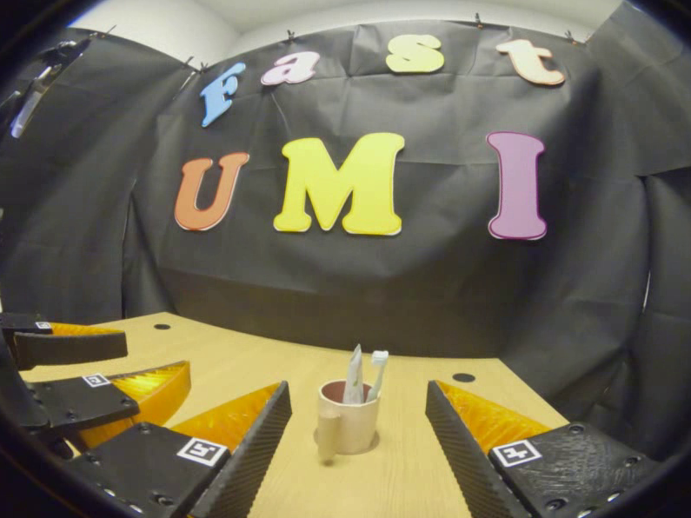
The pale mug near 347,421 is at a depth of 28.6 cm.
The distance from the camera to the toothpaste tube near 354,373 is 30.0 cm.
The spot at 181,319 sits 88.3 cm from the camera.
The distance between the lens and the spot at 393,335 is 71.6 cm.
